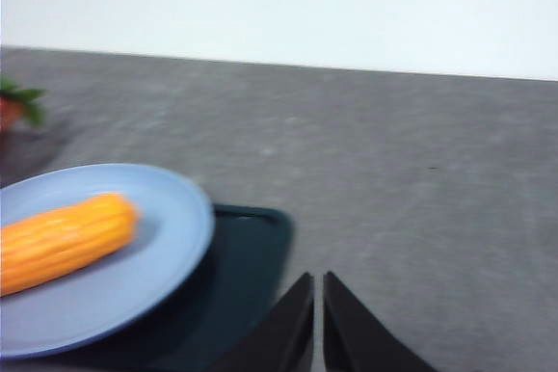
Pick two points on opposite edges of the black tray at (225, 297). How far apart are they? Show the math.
Physical size ≈ 17.3 cm
Edge pixels: (118, 370), (288, 218)
Apparent size = √((288 - 118)² + (370 - 218)²) = 228 px
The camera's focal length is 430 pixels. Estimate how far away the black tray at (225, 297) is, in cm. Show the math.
Distance = focal length · physical size / apparent size = 430 · 17.3 / 228 = 32.6 cm
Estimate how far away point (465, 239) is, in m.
0.386
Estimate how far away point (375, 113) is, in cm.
59.0
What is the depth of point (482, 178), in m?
0.468
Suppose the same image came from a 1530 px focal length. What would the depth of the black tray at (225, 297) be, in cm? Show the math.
Distance = focal length · physical size / apparent size = 1530 · 17.3 / 228 = 116.1 cm
